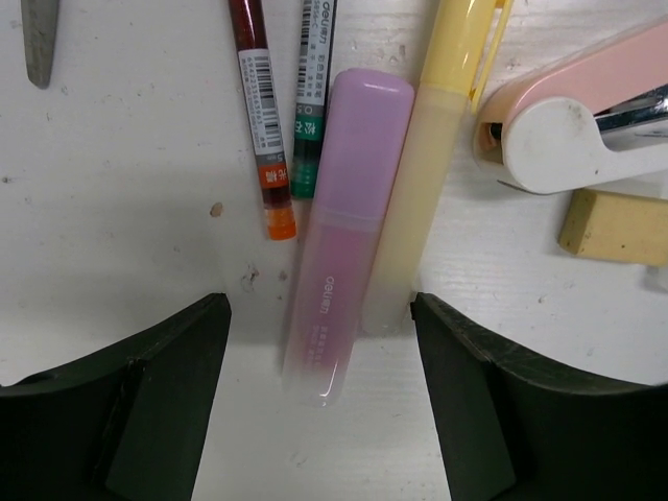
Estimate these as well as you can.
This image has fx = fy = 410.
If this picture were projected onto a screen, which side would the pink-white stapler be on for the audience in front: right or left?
right
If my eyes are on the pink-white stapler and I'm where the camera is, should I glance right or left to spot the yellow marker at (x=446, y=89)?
left
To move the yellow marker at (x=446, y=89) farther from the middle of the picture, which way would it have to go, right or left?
right
